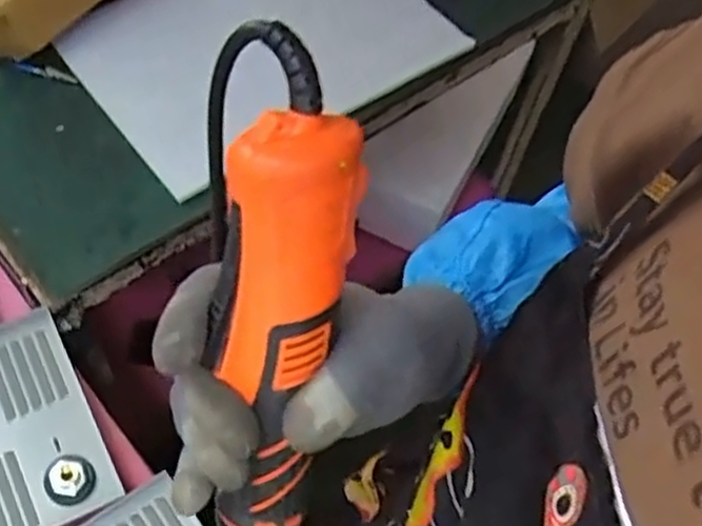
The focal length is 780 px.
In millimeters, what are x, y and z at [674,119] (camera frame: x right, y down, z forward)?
(105, -46, 278)

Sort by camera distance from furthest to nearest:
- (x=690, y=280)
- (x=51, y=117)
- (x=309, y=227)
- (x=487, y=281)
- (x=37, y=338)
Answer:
(x=51, y=117)
(x=37, y=338)
(x=487, y=281)
(x=309, y=227)
(x=690, y=280)

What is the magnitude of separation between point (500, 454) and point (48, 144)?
2.020 feet

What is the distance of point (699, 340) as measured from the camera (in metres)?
0.222

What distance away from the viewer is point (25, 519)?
554mm

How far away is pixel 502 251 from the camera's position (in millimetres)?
404

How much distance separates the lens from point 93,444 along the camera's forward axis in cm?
58.1

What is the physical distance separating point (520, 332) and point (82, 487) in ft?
1.278

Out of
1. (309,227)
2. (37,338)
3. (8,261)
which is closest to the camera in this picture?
(309,227)

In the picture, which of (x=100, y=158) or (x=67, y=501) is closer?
(x=67, y=501)

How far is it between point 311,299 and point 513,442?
0.291 feet

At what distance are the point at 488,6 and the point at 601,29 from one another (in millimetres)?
972

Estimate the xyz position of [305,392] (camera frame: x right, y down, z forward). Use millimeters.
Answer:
(-17, 49, 289)

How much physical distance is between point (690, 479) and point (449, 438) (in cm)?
14.9

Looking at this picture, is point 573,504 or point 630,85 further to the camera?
point 630,85

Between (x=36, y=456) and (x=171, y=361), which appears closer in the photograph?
(x=171, y=361)

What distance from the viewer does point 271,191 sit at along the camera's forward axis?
0.262 meters

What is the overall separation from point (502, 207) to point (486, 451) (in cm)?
15.8

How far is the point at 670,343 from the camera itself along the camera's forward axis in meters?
0.231

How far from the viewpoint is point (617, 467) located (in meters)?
0.234

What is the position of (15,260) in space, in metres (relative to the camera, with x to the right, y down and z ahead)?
(-0.304, -0.003, 0.686)

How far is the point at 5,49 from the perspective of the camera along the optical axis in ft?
2.491

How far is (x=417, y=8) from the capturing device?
3.655 feet
